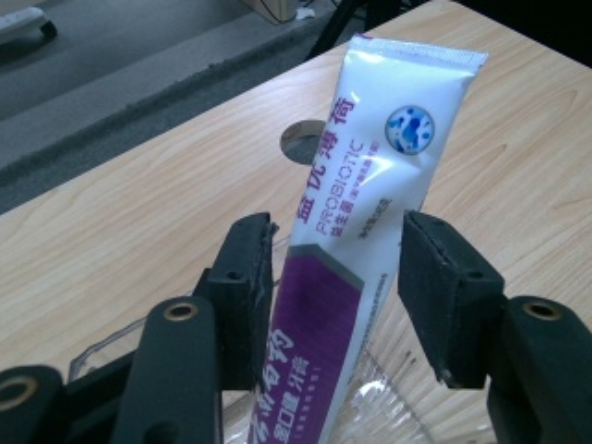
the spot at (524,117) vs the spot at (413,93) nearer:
The spot at (413,93)
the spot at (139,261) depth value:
26.2 cm
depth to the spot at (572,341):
6.1 cm
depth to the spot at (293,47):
144.0 cm
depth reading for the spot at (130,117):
125.3 cm
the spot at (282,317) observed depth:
12.7 cm
